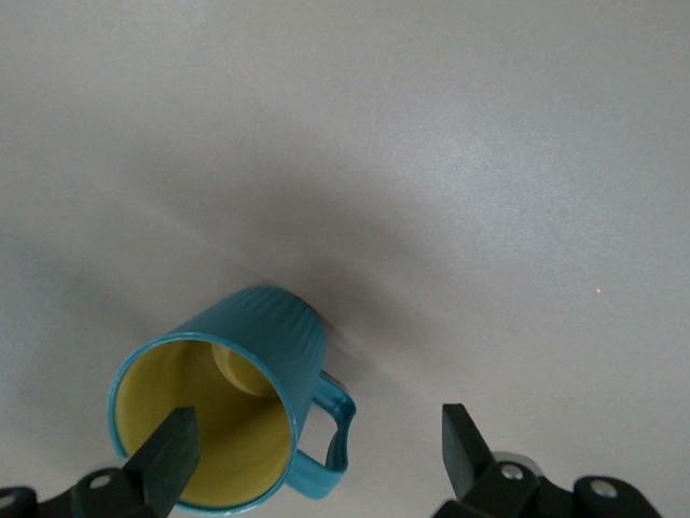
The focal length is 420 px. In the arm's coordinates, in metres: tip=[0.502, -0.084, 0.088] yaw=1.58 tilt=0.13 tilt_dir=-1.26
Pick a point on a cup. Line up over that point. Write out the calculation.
Cup: at (252, 394)
Spot straight below the gripper: (348, 334)
Offset right in the picture ≈ -0.058 m
Offset up in the picture ≈ -0.038 m
Picture right, in the arm's axes = (cos(yaw), sin(yaw)) = (cos(1.58), sin(1.58)) = (-0.009, 1.000)
Picture up, in the arm's axes = (-sin(yaw), cos(yaw)) = (-1.000, -0.009)
Move = offset right × picture right + offset up × picture up = -0.058 × (-0.009, 1.000) + (-0.038) × (-1.000, -0.009) = (0.039, -0.058) m
Target = tip + move = (0.502, -0.084) + (0.039, -0.058) = (0.541, -0.142) m
Length of the move = √(0.039² + (-0.058)²) = 0.070 m
Lined up before moving (within 0.02 m)? 0.070 ≥ 0.02, so no
